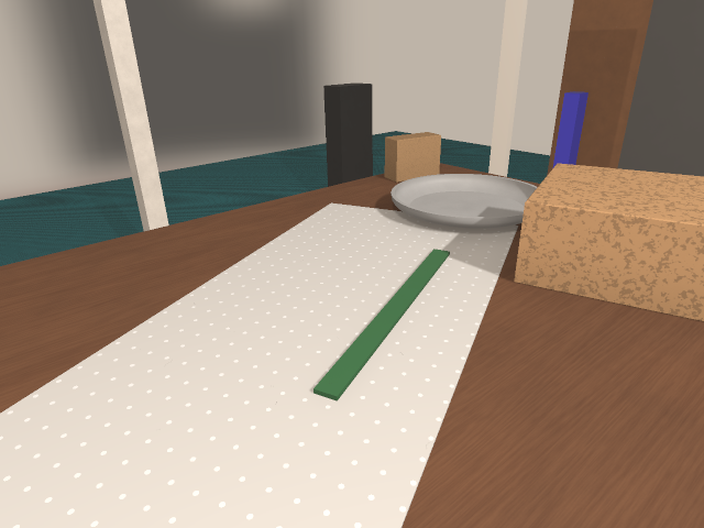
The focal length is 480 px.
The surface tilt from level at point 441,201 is 0 degrees.
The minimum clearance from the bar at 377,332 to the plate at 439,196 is 1.8 inches.
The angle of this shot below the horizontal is 25 degrees.
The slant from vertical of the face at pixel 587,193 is 90 degrees.
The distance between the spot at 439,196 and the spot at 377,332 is 12.0 inches.
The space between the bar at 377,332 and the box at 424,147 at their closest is 9.5 inches.
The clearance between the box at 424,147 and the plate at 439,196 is 2.3 inches.
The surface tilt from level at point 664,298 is 90 degrees.
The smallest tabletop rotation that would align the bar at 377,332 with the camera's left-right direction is 63 degrees.
